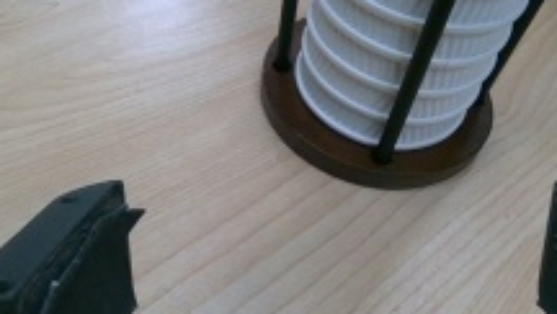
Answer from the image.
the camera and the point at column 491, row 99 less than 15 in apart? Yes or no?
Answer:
Yes.
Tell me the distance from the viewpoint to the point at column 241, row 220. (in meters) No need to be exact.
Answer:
0.21 m.
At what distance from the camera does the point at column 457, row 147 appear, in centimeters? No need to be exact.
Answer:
Maybe 24 cm.
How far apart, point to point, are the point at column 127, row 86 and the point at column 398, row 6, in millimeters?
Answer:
Roughly 127 mm.
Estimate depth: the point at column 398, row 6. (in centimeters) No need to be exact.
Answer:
Approximately 18 cm.
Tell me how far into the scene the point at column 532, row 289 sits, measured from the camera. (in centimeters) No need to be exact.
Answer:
Roughly 21 cm.
